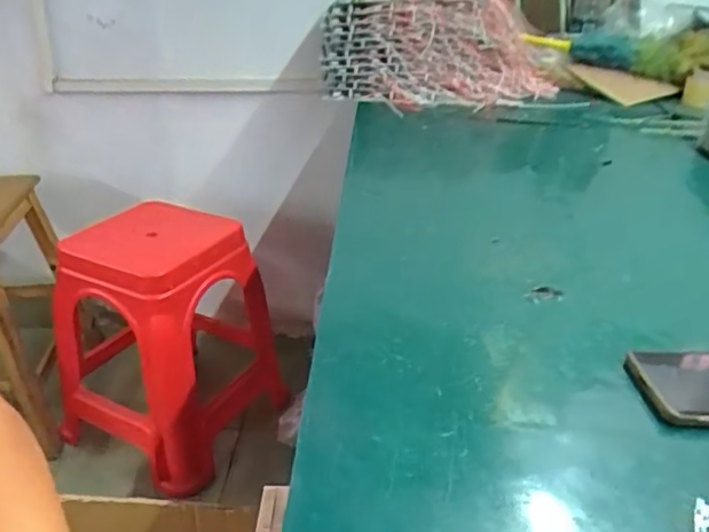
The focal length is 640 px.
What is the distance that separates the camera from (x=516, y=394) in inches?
17.84

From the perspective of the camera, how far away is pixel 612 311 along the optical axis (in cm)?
57.2

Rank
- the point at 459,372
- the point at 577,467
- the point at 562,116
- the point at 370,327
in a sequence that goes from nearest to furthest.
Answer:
the point at 577,467, the point at 459,372, the point at 370,327, the point at 562,116

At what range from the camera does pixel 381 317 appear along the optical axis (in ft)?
1.748

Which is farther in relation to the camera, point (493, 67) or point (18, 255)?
point (18, 255)

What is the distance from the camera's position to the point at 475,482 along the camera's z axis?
378 millimetres

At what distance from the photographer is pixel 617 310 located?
573mm

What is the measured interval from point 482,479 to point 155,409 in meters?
0.993

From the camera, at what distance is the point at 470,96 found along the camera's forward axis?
1238mm

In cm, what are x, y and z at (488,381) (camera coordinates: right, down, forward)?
(9.6, 8.3, 46.3)

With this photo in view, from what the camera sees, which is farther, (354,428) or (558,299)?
(558,299)

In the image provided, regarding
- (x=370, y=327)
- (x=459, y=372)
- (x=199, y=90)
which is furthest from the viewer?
(x=199, y=90)

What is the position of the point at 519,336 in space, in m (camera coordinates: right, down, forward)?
(0.132, 0.057, 0.519)

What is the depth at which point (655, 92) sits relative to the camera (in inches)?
49.41

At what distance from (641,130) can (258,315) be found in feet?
2.685

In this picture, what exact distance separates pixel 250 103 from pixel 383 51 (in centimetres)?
31.4

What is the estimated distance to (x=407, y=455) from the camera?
15.41 inches

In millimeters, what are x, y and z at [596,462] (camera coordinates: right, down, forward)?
(149, 121, 402)

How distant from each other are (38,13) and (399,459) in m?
1.382

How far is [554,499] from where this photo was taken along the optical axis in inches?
14.49

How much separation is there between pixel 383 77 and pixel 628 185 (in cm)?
52.3

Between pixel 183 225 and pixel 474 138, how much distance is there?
23.80 inches

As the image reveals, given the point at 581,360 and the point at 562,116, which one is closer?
the point at 581,360
